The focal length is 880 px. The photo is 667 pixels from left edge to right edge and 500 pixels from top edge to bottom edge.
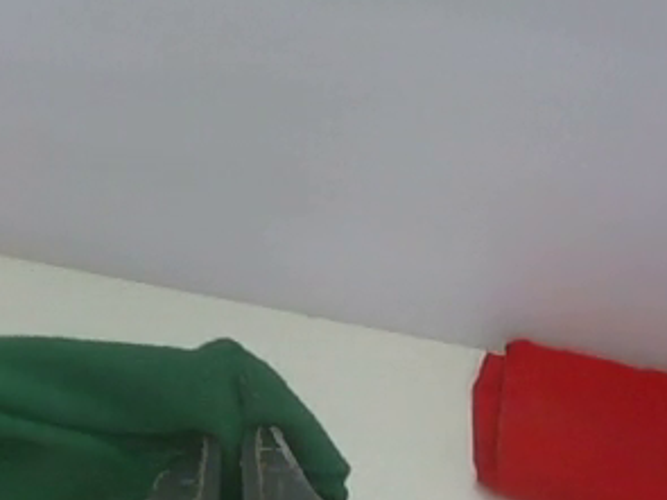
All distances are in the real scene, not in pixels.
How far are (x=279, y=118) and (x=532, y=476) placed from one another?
1.266ft

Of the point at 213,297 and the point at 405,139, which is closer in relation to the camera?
the point at 405,139

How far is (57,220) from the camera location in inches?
37.16

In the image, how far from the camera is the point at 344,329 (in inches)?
36.96

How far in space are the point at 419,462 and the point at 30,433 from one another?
0.679 meters

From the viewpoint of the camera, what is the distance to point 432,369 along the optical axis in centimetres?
90.0

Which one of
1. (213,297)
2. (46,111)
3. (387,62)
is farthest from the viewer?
(213,297)

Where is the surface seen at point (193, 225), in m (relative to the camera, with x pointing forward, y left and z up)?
(0.909, 0.146, 0.025)

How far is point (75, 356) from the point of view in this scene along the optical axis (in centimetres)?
15.6

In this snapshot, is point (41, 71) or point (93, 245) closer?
point (41, 71)

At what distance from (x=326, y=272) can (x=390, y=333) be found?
0.096 meters

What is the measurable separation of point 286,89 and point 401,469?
356 millimetres

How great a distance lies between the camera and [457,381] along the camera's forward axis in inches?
35.07

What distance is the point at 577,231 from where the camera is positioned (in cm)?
82.6

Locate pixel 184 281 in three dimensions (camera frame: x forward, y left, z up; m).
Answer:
(0.958, 0.164, -0.035)

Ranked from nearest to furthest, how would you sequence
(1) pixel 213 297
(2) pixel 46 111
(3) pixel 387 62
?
(3) pixel 387 62 < (2) pixel 46 111 < (1) pixel 213 297

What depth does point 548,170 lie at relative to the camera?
2.613 ft

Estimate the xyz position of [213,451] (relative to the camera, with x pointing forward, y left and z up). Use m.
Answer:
(0.122, 0.017, -0.029)

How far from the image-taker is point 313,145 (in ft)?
2.714

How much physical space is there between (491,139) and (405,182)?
0.088 meters

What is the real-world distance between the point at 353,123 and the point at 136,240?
0.930 feet

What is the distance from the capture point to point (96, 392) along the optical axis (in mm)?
155
